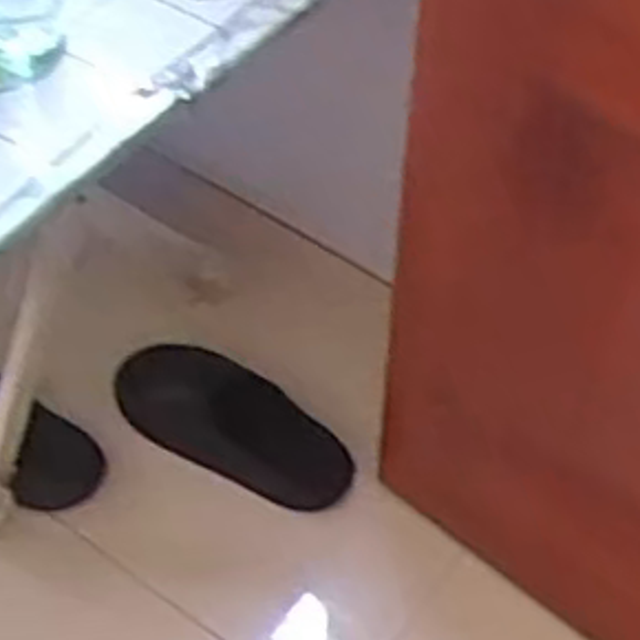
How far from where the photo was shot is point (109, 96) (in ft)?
3.223

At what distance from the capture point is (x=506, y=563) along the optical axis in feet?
4.158

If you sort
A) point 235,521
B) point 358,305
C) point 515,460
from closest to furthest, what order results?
point 515,460 < point 235,521 < point 358,305

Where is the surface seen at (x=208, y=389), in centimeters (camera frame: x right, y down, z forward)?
(-12.3, 7.7, 141.6)

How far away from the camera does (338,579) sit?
130.5 centimetres

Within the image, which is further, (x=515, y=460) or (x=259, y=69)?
(x=515, y=460)

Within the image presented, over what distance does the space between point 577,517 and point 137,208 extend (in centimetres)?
60.6

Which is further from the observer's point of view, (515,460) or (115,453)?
(115,453)

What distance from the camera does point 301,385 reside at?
1468mm

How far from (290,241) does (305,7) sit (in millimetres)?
476

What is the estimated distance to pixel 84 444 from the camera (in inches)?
54.90

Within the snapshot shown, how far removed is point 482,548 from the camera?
1.270 meters

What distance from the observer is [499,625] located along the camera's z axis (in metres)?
1.272

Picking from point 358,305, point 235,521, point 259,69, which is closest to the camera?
point 259,69

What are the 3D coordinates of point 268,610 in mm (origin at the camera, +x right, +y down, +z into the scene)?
(-52, 293, 1303)

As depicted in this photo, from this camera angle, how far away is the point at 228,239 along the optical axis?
4.849ft

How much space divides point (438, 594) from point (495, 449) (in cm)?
19.4

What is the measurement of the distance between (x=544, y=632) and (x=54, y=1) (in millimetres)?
753

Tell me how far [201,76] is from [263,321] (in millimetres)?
510

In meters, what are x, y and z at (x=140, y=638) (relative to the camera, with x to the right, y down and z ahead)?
(-0.177, 0.314, 1.278)

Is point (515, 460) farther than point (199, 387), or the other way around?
point (199, 387)

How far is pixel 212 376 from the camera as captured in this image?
1.428 meters

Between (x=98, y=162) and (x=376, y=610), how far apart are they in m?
0.571
